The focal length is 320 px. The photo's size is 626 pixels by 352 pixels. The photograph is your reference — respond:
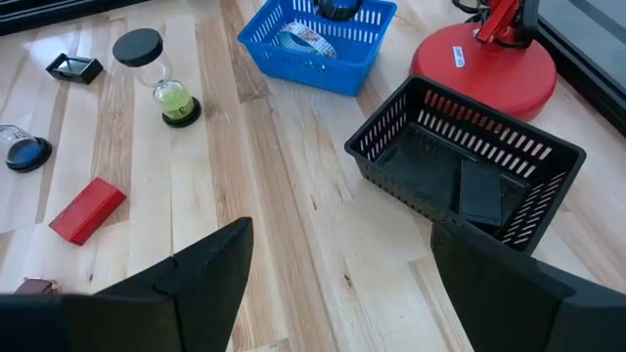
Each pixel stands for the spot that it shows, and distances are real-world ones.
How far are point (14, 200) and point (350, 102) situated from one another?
0.383m

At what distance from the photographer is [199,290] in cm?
6.8

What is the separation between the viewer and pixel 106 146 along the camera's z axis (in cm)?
36.8

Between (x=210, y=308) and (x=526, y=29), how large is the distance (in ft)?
1.292

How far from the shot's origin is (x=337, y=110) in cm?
36.1

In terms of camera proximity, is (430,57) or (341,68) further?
(430,57)

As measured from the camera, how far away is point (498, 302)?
74mm

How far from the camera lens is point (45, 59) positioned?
0.467m

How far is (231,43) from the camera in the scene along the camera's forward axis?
1.457 feet

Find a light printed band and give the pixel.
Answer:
(305, 41)

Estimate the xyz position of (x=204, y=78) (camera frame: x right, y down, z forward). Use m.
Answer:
(-0.141, -0.128, 0.411)

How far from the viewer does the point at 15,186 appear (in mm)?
350

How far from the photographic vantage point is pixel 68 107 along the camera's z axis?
0.409 m

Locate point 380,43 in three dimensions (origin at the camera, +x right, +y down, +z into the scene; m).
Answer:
(0.070, -0.141, 0.332)

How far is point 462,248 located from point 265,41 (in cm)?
37.0

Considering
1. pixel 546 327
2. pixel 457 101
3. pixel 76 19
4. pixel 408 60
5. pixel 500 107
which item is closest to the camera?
pixel 546 327

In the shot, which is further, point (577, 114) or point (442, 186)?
point (577, 114)

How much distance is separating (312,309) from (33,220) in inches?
11.87
